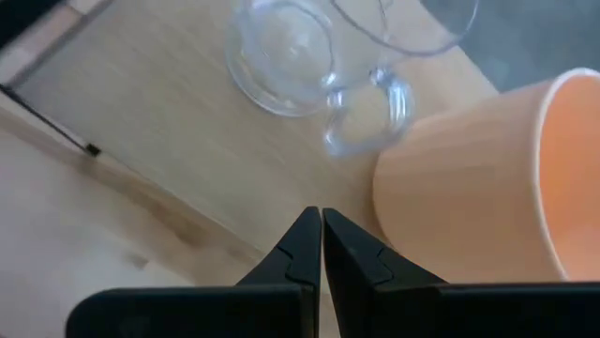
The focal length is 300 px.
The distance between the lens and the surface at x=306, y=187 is 15.8 centimeters.
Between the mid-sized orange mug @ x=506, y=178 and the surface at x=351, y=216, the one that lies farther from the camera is the surface at x=351, y=216.
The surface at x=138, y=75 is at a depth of 13.0 centimeters.
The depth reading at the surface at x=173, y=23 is 13.8 centimeters.
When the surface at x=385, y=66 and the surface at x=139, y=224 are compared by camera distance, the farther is the surface at x=139, y=224.
